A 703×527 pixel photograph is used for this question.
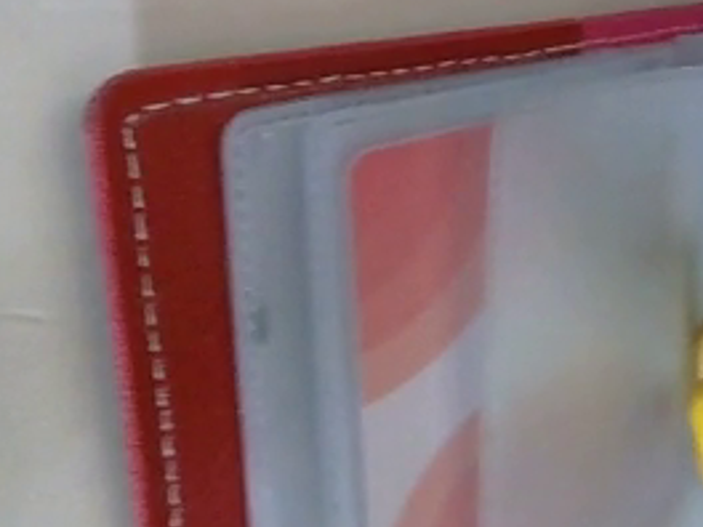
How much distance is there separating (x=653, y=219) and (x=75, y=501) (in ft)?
0.255

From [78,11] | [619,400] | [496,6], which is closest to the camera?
[78,11]

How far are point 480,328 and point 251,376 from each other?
0.030m

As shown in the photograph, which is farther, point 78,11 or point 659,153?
point 659,153

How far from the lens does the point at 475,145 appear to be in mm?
116

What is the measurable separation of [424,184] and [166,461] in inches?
1.54

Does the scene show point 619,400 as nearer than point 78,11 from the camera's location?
No

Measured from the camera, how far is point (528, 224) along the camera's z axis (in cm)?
12.4

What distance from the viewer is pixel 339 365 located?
0.113 metres

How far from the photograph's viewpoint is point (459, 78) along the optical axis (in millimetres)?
113

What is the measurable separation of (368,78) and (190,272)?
0.027m

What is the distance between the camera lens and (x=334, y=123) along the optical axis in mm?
106

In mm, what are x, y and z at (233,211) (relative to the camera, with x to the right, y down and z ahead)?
(-11, -5, 102)

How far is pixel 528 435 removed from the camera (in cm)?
13.3

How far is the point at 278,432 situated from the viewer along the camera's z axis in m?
0.112

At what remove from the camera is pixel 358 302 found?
0.368 feet

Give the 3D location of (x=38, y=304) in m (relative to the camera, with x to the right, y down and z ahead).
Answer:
(-0.029, 0.004, 0.103)

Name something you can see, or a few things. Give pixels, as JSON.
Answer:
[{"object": "clear sleeve", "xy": [611, 283]}]
